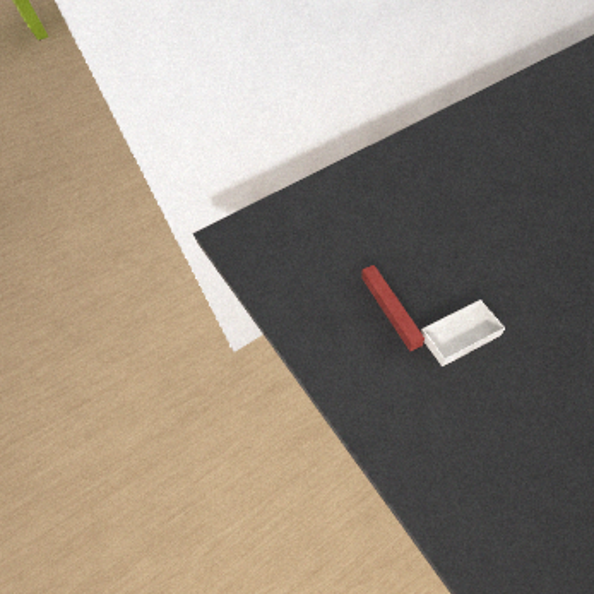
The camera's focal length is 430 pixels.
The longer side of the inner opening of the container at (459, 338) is 10.1 cm.
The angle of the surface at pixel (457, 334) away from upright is 90 degrees.
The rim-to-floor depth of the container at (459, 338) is 2.0 cm.
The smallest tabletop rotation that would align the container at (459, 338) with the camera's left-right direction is 25 degrees.
